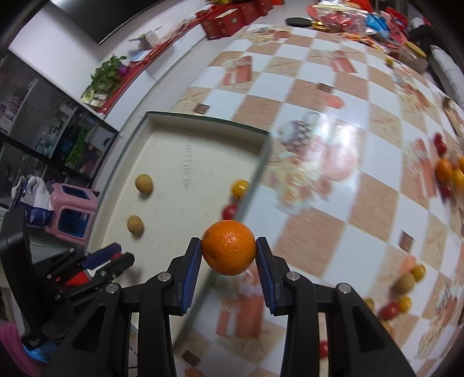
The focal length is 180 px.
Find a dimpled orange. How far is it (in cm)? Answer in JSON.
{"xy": [228, 242], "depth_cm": 10.4}
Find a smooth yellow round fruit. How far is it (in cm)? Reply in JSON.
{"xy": [144, 184], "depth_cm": 22.4}
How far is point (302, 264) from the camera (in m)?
0.166
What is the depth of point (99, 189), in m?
1.178
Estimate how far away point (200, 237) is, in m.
0.204
